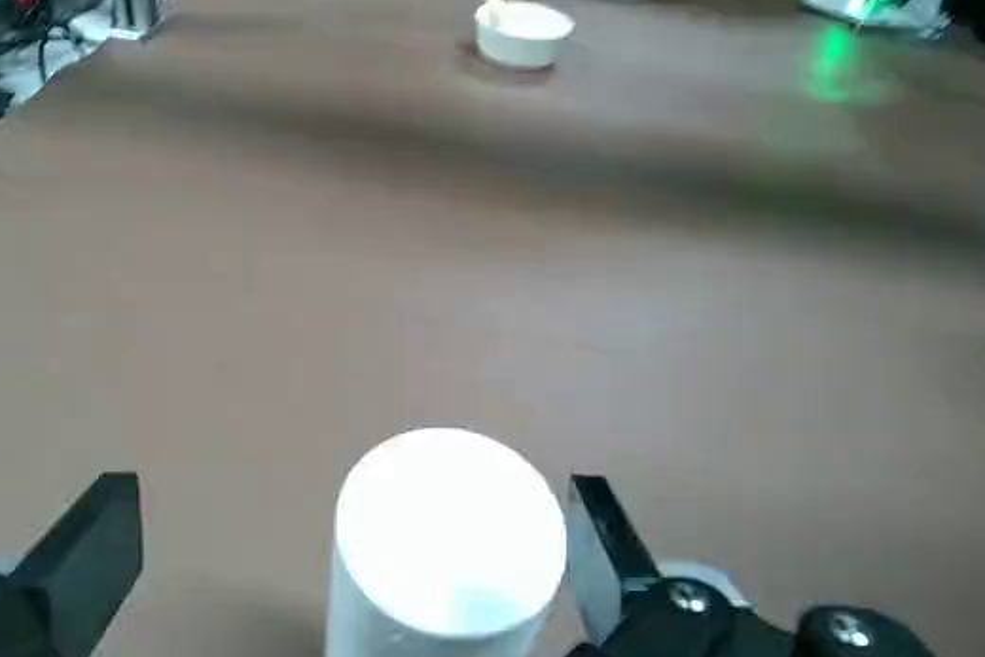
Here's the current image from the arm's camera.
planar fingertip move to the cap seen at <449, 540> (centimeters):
right: 2 and down: 2
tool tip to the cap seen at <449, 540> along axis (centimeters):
2
